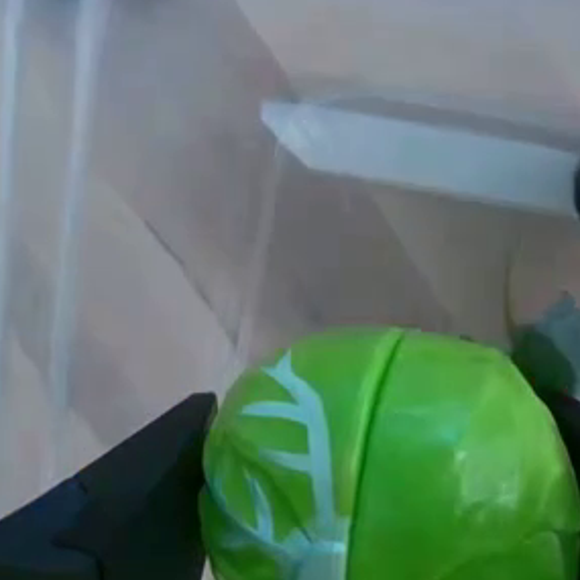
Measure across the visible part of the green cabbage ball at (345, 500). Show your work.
Real size ≈ 4.6 cm
Edges: (200, 502), (578, 497)
Size in the image = √((578 - 200)² + (502 - 497)²) = 378 px
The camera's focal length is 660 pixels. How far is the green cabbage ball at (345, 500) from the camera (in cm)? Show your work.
Distance from the camera = focal length × real size / size in the image = 660 × 4.6 / 378 = 8.0 cm
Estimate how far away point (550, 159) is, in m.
0.131
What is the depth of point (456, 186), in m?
0.136
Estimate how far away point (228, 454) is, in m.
0.079
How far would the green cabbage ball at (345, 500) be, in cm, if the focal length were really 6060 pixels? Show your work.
Distance from the camera = focal length × real size / size in the image = 6060 × 4.6 / 378 = 73.7 cm
